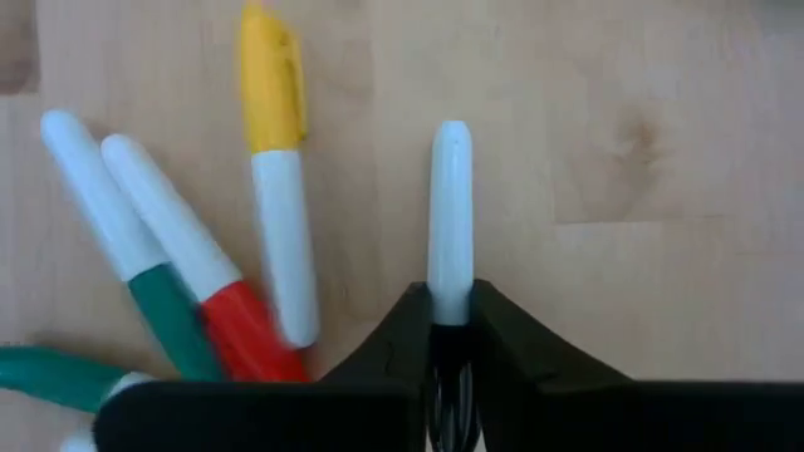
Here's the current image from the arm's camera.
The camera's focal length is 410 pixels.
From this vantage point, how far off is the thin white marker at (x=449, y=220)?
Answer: 9.8 centimeters
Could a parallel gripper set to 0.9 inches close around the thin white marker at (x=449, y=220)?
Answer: Yes
